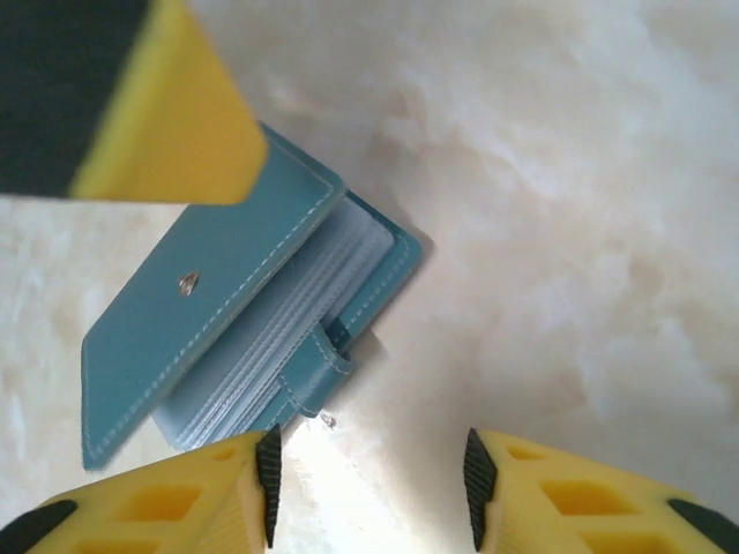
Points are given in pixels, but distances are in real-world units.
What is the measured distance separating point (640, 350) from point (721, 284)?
2.6cm

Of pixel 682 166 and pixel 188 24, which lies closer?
pixel 188 24

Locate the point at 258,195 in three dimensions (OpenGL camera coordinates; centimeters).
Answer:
(-3.3, 2.6, -13.5)

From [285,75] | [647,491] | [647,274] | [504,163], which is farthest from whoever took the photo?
[285,75]

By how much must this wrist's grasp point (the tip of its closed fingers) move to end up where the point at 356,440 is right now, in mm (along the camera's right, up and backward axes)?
(-5, -14, -48)

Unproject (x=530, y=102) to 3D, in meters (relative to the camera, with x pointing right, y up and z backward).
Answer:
(0.051, 0.057, -0.144)

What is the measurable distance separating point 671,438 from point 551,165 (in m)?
0.082

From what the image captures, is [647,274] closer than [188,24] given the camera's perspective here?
No

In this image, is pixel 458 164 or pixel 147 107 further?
pixel 458 164

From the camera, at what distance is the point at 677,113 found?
129 millimetres

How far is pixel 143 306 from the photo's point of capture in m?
0.147

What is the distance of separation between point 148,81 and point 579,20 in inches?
5.40

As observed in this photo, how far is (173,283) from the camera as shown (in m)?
0.142

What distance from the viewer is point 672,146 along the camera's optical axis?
0.418ft

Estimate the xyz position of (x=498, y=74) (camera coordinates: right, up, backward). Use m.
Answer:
(0.043, 0.069, -0.150)

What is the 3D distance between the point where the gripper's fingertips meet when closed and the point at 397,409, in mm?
46

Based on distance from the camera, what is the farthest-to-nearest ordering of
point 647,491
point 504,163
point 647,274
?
1. point 504,163
2. point 647,274
3. point 647,491

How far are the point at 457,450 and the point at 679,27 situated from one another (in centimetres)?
14.1

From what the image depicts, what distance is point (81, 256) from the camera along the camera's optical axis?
0.655 feet

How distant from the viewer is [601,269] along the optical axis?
127 mm

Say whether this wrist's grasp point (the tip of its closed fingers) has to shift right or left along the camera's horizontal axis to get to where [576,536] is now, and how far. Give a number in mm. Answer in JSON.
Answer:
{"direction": "right", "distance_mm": 25}

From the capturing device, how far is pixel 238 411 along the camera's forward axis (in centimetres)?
14.3

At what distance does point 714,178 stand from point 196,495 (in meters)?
0.145

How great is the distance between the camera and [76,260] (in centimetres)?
20.0

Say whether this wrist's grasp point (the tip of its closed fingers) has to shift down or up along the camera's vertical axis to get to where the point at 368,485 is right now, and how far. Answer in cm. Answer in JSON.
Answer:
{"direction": "down", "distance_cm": 2.6}

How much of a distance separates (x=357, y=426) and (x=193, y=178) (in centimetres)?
9.2

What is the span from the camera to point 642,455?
0.115m
